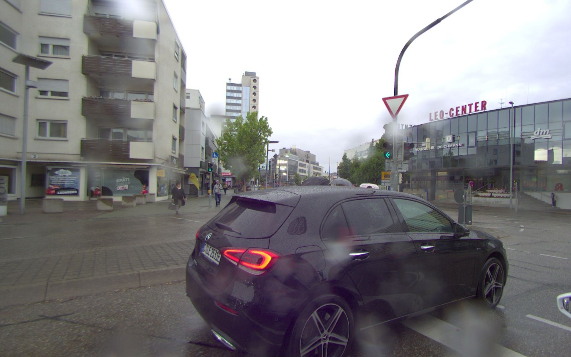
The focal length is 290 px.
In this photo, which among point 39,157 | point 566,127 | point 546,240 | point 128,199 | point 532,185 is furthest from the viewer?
point 532,185

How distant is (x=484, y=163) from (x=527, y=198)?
6532 mm

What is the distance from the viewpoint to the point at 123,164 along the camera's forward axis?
20655mm

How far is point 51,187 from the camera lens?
66.3 ft

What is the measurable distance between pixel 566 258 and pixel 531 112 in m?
37.2

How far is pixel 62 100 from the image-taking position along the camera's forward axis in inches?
798

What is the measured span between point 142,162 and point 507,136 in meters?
40.6

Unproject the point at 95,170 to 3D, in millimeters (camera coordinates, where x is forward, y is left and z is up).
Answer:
(21194, 13901, 687)

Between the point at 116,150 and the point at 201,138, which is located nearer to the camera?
the point at 116,150

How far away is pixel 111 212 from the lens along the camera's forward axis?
13.2m

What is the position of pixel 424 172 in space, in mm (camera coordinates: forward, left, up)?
(53471, -25043, 1510)

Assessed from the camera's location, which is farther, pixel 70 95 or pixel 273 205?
pixel 70 95

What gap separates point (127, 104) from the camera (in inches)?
814

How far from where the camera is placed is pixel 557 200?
3651 cm

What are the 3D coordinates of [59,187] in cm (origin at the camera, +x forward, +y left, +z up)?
(2019, 1571, -44)

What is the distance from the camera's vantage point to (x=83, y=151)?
20158 millimetres

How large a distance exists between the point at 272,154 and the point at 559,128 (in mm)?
32166

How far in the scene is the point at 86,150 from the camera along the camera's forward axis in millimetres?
20223

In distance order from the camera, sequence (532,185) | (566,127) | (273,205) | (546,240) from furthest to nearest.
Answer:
(532,185) → (566,127) → (546,240) → (273,205)

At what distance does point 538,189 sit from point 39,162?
5262cm

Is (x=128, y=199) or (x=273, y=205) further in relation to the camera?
(x=128, y=199)

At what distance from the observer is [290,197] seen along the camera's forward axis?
7.80 feet

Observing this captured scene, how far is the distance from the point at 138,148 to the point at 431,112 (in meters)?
19.0
